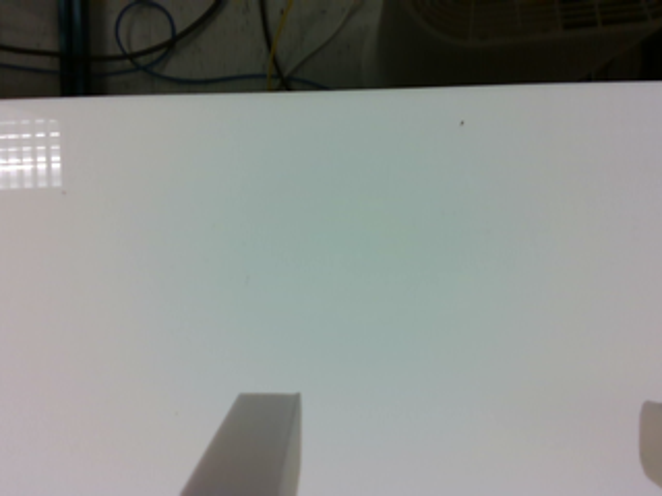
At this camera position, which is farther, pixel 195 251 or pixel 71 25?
pixel 71 25

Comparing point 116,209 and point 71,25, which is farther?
point 71,25

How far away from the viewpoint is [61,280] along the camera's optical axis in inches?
12.15

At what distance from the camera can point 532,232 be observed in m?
0.308

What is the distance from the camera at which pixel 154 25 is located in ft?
4.006

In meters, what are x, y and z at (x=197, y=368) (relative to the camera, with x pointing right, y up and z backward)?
(-0.066, -0.060, -0.310)

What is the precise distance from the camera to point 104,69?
1227 mm

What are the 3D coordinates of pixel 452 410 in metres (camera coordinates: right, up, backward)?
(0.058, -0.080, -0.310)

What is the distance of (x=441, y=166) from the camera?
306 millimetres

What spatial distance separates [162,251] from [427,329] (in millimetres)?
134

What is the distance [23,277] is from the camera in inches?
12.15

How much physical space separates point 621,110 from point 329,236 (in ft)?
0.498

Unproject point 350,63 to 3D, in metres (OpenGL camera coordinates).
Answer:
(0.035, 0.353, -1.222)

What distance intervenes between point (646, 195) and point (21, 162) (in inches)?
11.81

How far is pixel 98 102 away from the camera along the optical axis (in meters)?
0.305

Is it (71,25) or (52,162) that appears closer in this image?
(52,162)

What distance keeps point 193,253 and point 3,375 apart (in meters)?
0.110

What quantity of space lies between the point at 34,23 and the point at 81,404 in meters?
1.131

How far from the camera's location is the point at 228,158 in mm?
306

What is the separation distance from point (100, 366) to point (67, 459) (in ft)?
0.159

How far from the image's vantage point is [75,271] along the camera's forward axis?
30.9 cm
